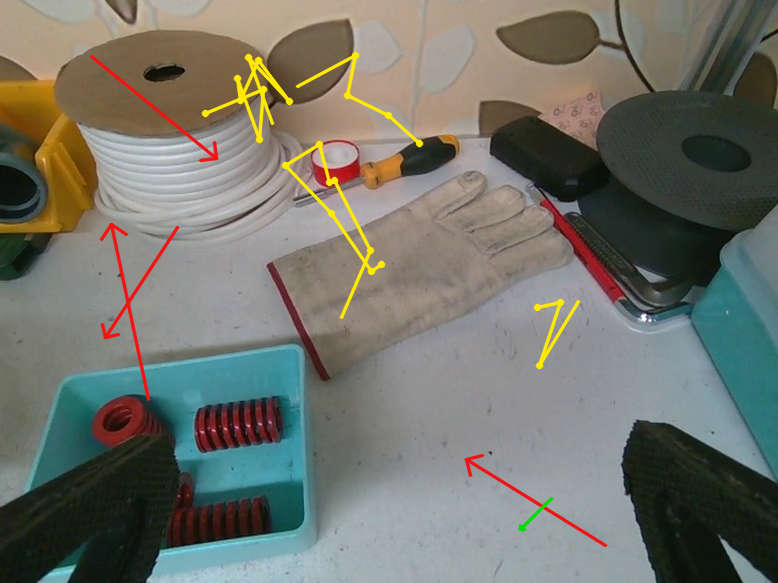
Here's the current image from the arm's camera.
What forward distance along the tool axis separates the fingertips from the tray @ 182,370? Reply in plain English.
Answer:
0.158 m.
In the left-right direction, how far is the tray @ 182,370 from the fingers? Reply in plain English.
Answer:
0.126 m left, approximately.
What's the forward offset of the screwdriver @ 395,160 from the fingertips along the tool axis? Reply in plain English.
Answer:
About 0.413 m along the axis.
